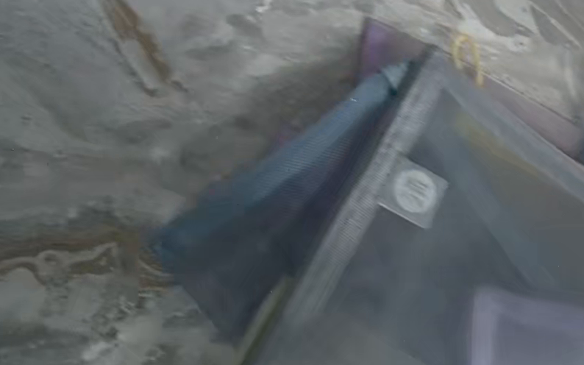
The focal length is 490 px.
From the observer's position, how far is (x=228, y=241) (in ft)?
0.641

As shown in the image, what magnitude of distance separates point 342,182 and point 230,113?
47 millimetres

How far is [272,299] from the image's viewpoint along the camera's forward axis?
0.622ft

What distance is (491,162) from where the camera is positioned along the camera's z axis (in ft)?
0.659

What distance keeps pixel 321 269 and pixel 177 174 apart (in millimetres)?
60

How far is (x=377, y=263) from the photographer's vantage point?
0.612ft

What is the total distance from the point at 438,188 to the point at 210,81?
93mm

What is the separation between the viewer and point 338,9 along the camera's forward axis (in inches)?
8.36

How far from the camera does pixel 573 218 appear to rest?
0.665ft

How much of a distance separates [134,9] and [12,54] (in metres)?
0.039

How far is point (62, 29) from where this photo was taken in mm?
199

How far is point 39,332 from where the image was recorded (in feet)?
0.616

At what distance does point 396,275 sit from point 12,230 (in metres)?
0.127

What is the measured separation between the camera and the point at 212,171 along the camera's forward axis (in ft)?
0.652

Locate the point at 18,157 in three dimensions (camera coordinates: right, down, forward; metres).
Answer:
(-0.084, -0.006, 0.193)

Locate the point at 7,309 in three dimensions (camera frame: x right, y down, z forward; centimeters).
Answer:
(-8.7, 4.0, 18.7)

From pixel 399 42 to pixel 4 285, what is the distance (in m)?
0.163

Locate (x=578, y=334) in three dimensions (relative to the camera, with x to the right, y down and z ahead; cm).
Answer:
(12.2, 6.1, 18.5)
